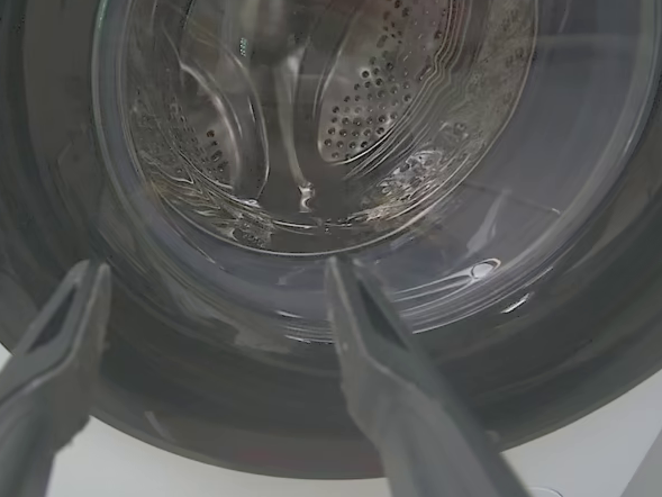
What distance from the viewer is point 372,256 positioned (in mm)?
420

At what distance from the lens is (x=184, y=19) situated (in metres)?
0.30

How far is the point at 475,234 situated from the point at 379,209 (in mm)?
68

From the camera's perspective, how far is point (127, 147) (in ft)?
0.98

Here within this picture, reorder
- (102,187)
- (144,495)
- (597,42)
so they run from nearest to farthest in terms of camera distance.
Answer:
(102,187)
(597,42)
(144,495)

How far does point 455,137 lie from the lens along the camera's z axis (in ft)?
1.32

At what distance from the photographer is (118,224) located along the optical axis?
1.011ft

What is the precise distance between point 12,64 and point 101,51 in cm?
4.5

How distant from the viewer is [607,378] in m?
0.40

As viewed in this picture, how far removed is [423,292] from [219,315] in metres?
0.14

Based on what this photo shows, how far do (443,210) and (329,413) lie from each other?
0.540 feet

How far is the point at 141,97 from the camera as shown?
297mm

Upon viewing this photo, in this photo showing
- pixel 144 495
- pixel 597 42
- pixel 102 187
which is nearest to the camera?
pixel 102 187

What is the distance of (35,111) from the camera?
25.4cm

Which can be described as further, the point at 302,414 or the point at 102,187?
the point at 302,414

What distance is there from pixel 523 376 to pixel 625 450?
0.20m

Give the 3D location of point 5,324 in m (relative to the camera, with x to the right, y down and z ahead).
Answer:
(-0.180, 0.043, 0.282)

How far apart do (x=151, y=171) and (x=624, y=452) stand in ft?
1.55

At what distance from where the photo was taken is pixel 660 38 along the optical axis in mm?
325

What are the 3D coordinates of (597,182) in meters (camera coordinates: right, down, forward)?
(0.160, -0.040, 0.369)

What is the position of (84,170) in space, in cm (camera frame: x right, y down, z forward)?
(-13.4, -4.3, 28.4)

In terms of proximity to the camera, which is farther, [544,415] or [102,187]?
[544,415]

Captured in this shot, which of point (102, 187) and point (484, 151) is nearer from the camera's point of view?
point (102, 187)
